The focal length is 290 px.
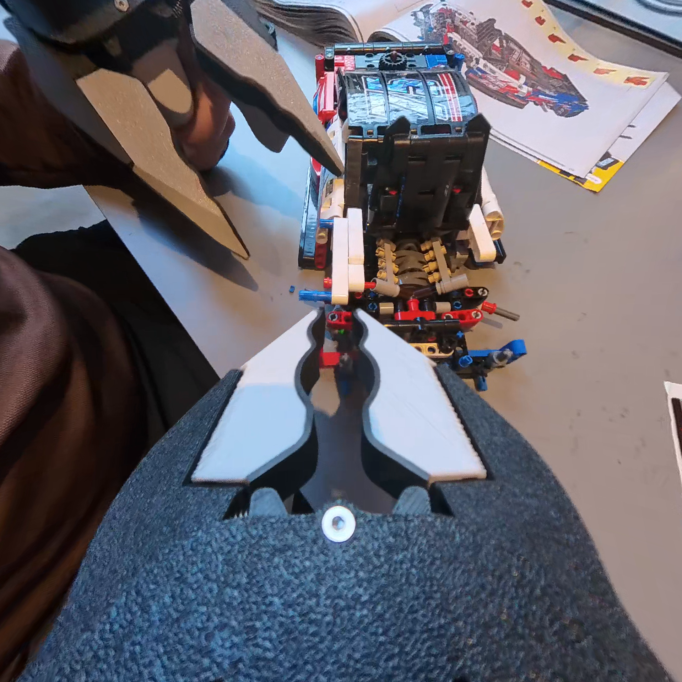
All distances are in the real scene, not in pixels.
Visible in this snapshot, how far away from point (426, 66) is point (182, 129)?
7.46 inches

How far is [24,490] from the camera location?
16.8 centimetres

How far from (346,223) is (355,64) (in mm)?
168

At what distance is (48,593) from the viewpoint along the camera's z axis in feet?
0.60

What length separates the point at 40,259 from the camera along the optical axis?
32.7 centimetres

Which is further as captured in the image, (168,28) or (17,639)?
(17,639)

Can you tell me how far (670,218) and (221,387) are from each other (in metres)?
0.34

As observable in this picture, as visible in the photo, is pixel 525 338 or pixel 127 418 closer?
pixel 525 338

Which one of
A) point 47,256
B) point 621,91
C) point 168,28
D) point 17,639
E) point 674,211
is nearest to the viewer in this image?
point 168,28

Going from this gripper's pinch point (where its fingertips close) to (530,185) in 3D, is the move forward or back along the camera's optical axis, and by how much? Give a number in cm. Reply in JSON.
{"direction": "forward", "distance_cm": 8.6}

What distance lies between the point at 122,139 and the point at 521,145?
30.4 cm

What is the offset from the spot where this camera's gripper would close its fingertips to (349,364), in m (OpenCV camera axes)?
(0.005, 0.028, 0.009)

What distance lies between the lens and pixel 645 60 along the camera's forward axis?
31.6 centimetres

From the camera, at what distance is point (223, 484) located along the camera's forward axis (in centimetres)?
6.3

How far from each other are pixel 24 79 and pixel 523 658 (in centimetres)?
37.5

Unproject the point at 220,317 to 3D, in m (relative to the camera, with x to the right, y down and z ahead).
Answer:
(-0.080, -0.016, 0.190)

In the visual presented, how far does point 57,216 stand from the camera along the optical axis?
3.661 feet

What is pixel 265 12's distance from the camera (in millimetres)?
345

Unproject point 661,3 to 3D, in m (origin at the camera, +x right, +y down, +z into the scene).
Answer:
(0.394, -0.415, 0.351)

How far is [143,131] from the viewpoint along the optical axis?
13.6 centimetres

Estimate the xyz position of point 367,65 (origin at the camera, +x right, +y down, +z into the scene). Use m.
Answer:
(0.020, -0.214, 0.222)

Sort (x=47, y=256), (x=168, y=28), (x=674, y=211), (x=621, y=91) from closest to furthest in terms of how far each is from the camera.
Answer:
(x=168, y=28)
(x=674, y=211)
(x=621, y=91)
(x=47, y=256)

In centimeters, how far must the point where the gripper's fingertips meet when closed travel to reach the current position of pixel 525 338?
12.4

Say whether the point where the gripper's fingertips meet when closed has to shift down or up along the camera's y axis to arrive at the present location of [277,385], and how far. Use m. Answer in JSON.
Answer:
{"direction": "down", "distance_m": 0.028}

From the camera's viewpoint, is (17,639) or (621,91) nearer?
(17,639)

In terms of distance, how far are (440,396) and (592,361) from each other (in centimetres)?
15.7

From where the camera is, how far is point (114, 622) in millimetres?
41
